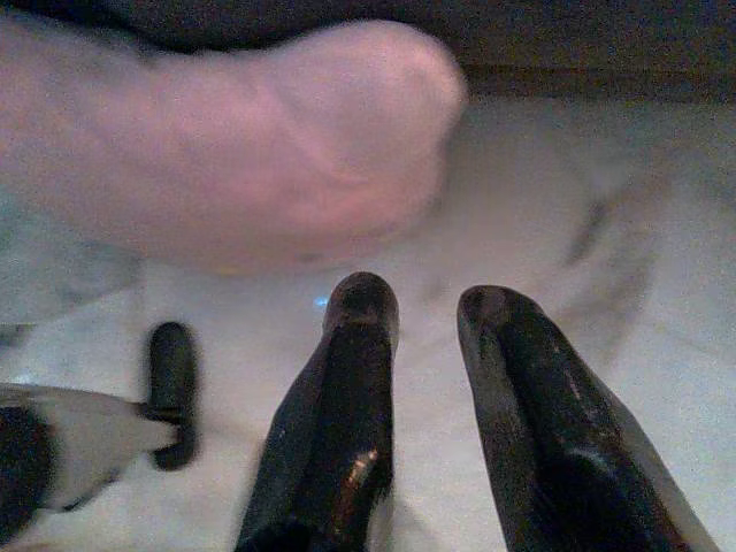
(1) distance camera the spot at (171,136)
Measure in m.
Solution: 0.305 m
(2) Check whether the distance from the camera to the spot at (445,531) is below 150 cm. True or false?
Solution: true
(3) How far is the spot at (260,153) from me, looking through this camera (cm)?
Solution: 30.9 cm
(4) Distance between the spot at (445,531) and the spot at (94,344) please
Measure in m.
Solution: 0.527 m
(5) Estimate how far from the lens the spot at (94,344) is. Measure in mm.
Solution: 622 mm
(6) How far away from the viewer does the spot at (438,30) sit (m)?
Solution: 0.287 m
